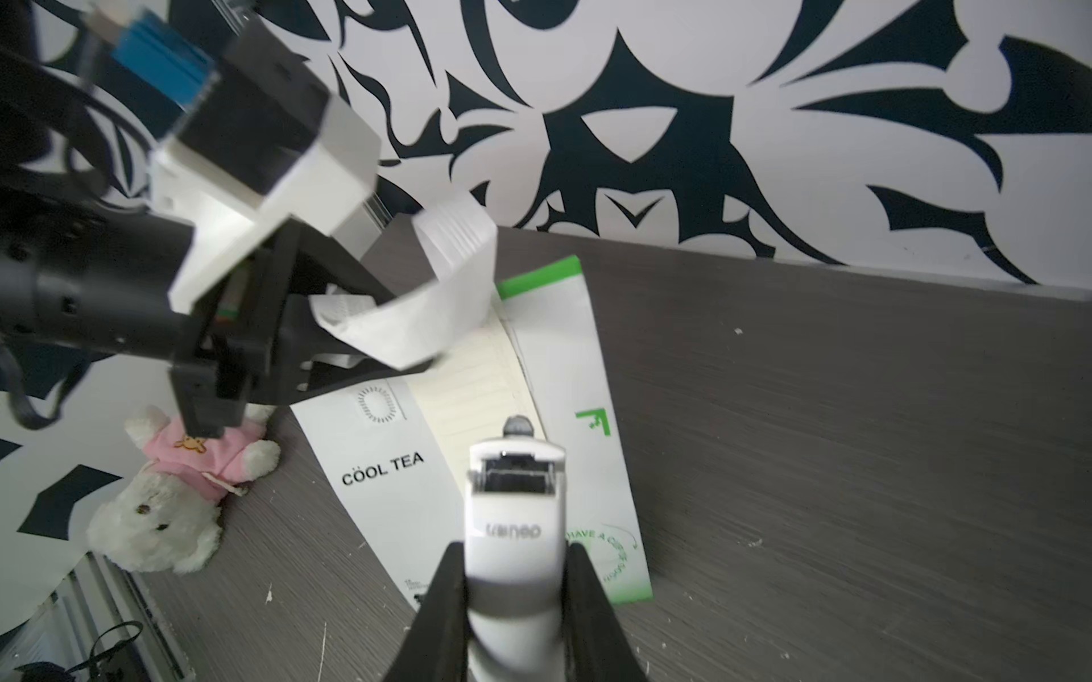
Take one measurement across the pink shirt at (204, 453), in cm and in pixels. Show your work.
Real span ≈ 12.5 cm
Edges: (152, 438), (242, 464)
Span in the image = sqrt((242 - 152)^2 + (464 - 438)^2) = 94 px
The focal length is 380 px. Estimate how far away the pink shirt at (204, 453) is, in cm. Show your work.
Distance = focal length * real span / span in the image = 380 * 12.5 / 94 = 50.5 cm
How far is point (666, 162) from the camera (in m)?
0.472
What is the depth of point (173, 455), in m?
0.521
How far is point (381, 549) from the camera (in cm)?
27.3
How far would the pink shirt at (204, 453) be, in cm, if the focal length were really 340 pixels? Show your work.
Distance = focal length * real span / span in the image = 340 * 12.5 / 94 = 45.2 cm
